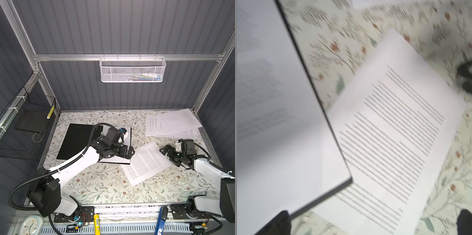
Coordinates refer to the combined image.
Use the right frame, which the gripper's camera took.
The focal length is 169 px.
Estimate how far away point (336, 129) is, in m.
0.24
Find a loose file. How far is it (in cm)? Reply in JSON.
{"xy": [393, 134], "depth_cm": 27.6}
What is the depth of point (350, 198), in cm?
23.7
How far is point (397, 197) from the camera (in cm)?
26.3
